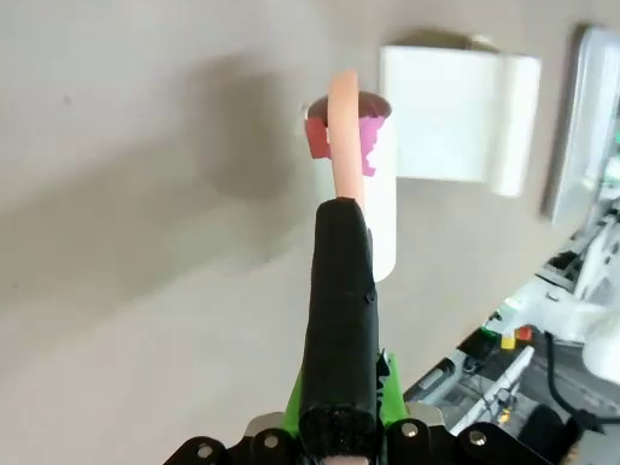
Do you think the spot at pixel <426, 311> or the handle at <340, 313> is closer to the camera?
the handle at <340, 313>
Report the depth value at the spot at pixel <199, 148>.
23.5 cm
Camera-to-spot at pixel <321, 392> range?
10.3 cm
Camera distance of the spot at pixel <247, 77>?
23.7 cm
what is distance of the spot at pixel <389, 84> to the camera
30.6 cm
In the actual world, the spot at pixel <175, 165> is how far from the spot at pixel <163, 341>?
11.5 cm
